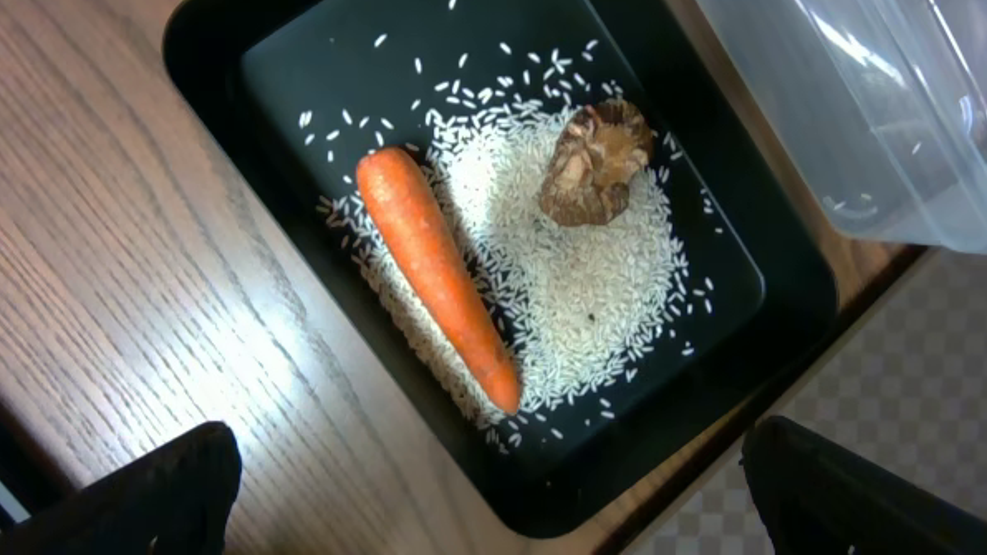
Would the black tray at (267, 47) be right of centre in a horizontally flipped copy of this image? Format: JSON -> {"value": "yes"}
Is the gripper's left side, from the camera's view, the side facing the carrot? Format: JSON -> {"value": "yes"}
